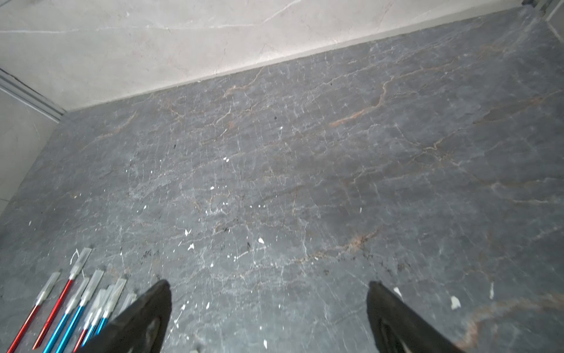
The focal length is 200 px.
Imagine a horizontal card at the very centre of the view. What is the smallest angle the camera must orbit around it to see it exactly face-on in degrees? 30
